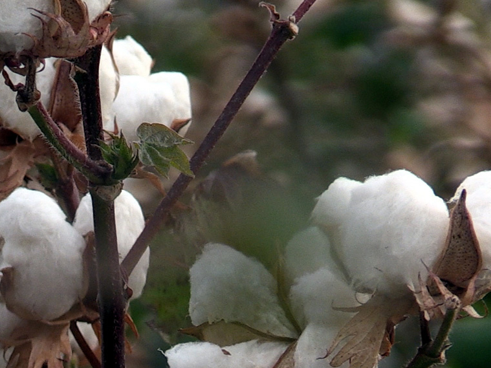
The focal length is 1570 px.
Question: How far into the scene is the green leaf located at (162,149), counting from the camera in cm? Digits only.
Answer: 56.4

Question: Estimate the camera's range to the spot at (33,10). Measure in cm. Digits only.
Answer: 54.8

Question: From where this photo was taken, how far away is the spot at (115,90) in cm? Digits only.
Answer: 64.7

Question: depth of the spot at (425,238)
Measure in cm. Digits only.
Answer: 57.5

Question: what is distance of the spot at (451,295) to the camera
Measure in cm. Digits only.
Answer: 56.5

